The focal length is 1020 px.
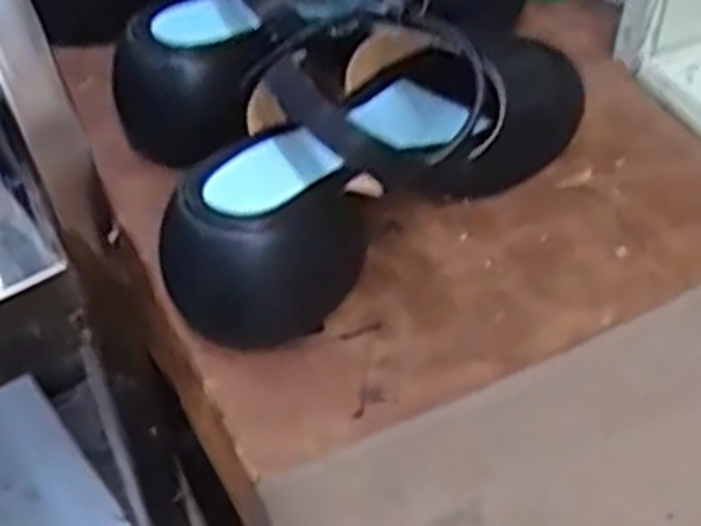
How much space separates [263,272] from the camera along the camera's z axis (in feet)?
1.411

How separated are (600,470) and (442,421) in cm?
6.7

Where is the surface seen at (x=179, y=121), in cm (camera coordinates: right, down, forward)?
(-8.7, -7.2, 52.7)

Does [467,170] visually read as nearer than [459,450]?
No

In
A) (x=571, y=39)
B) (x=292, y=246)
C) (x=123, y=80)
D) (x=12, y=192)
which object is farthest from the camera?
(x=571, y=39)

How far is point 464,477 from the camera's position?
40.1 cm

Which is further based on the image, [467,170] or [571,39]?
[571,39]

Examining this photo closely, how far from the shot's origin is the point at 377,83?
0.543m

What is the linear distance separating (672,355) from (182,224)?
22.0 cm

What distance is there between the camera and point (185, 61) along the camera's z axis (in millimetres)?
526

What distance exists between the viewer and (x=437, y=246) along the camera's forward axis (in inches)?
19.48

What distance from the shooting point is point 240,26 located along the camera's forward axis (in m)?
0.546

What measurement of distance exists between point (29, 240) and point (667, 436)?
0.282 metres

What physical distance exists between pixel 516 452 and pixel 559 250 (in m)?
0.121

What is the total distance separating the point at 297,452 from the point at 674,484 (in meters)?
0.150

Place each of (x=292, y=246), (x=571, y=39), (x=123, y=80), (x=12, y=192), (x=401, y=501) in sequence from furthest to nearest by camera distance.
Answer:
(x=571, y=39) > (x=123, y=80) > (x=12, y=192) > (x=292, y=246) > (x=401, y=501)

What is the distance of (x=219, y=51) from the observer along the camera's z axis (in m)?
0.519

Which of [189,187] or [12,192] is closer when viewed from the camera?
[189,187]

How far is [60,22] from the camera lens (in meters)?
0.645

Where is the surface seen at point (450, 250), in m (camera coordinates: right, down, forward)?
(0.048, -0.006, 0.493)

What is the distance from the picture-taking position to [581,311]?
1.524 feet

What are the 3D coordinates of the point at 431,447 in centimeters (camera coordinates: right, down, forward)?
(3.3, 7.5, 41.3)

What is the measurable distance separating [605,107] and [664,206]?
0.082 meters
